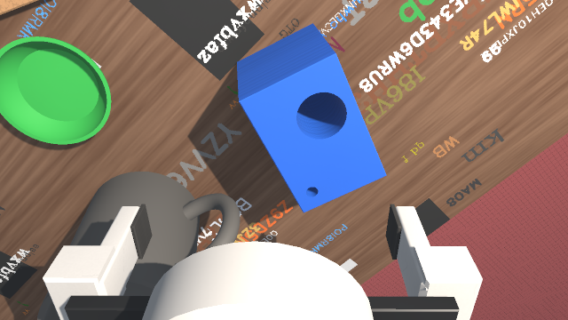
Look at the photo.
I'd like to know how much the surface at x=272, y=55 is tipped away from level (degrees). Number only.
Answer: 90
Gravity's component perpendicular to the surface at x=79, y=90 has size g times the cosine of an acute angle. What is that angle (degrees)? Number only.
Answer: 0
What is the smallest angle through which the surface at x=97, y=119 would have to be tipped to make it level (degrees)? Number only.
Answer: 59
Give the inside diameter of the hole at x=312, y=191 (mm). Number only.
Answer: 6
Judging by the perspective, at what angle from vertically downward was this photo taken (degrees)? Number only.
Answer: 31
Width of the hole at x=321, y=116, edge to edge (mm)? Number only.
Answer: 24
